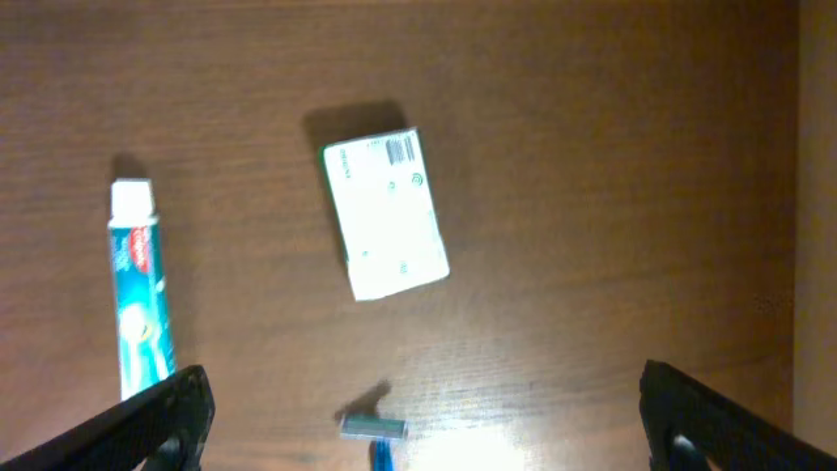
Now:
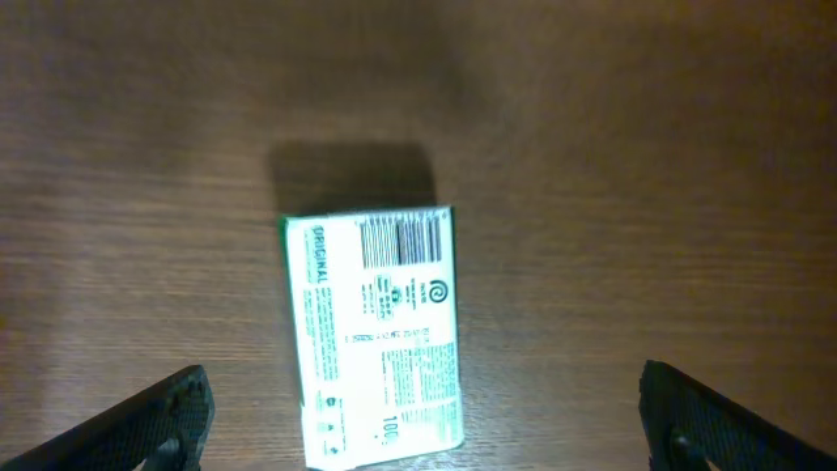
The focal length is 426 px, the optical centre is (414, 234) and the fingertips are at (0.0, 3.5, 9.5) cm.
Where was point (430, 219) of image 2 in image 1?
[405, 137]
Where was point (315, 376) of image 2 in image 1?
[353, 239]
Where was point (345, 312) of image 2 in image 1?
[365, 196]
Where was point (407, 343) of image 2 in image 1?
[404, 210]
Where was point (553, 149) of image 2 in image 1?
[478, 91]
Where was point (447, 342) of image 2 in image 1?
[428, 209]
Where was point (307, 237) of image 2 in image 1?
[337, 157]
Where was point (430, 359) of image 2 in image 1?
[420, 219]
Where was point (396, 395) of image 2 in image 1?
[403, 244]
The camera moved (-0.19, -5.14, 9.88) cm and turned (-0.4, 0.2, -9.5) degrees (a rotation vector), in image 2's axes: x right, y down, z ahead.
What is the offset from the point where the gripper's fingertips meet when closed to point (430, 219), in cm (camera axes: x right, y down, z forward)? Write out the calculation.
Same point in image 1: (405, 137)
Lens distortion: small
Without the rotation = (405, 137) rotated by (0.4, -0.2, 9.5) degrees = (420, 134)
Parallax in y = 134 - 219 = -85 px
Pixels from centre = 134 - 234 = -100 px
Depth = (focal length · move down - pixels from centre · move ahead) / parallax = (426 · (-5.14) - (-100) · 9.88) / (-85) = (-2189.64 - (-988)) / (-85) = -1201.64 / (-85) = 14.1 cm
Right of the camera = (x - centre x) · depth / focal length = (430 - 414) · 14.1 / 426 = 0.5 cm
Down from the camera = (y - centre y) · depth / focal length = (219 - 234) · 14.1 / 426 = -0.5 cm
From the fingertips = (right, down, depth) - fingertips = (0.5, -0.5, 14.1) - (0.0, 3.5, 9.5) = (0.5, -4.0, 4.6) cm
Is that point where the fingertips would close? no
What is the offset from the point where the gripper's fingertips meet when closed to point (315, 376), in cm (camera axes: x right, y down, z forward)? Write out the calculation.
Same point in image 1: (353, 239)
Lens distortion: small
Without the rotation = (353, 239) rotated by (0.4, -0.2, 9.5) degrees = (352, 226)
Parallax in y = 226 - 376 = -150 px
Pixels from centre = 226 - 234 = -8 px
Depth = (focal length · move down - pixels from centre · move ahead) / parallax = (426 · (-5.14) - (-8) · 9.88) / (-150) = (-2189.64 - (-79.04)) / (-150) = -2110.6 / (-150) = 14.1 cm
Right of the camera = (x - centre x) · depth / focal length = (315 - 414) · 14.1 / 426 = -3.3 cm
Down from the camera = (y - centre y) · depth / focal length = (376 - 234) · 14.1 / 426 = 4.7 cm
From the fingertips = (right, down, depth) - fingertips = (-3.3, 4.7, 14.1) - (0.0, 3.5, 9.5) = (-3.3, 1.2, 4.6) cm
Is that point where the fingertips would close? no
